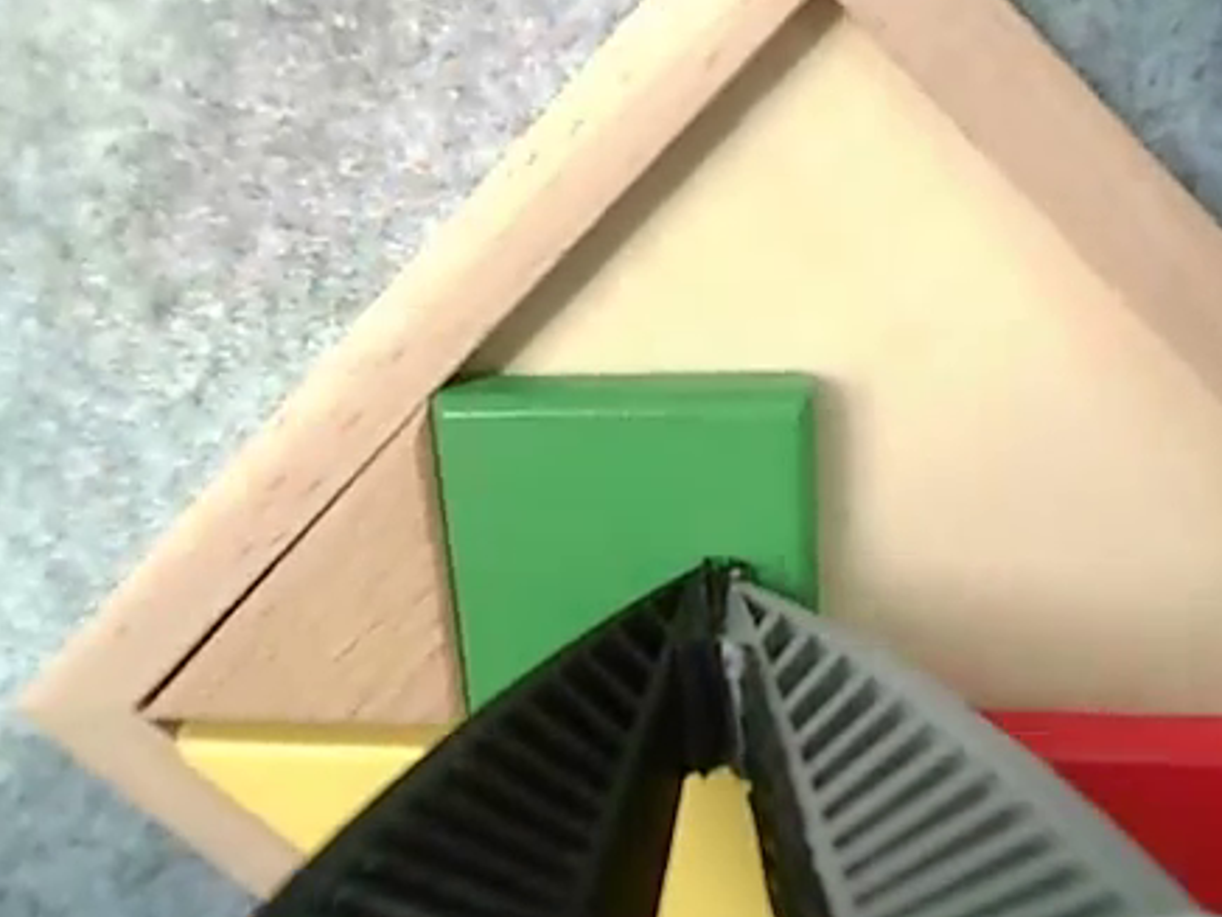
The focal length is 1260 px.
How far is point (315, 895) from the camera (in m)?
0.09
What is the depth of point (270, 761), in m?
0.13
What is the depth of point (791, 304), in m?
0.12
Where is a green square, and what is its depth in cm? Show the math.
Pixel: (589, 489)
Endpoints: (449, 545), (814, 503)
Size in the image = sqrt((814 - 449)^2 + (545 - 503)^2) = 367 px
Actual size: about 3.6 cm
Distance = focal length * actual size / size in the image = 1260 * 3.6 / 367 = 12.4 cm
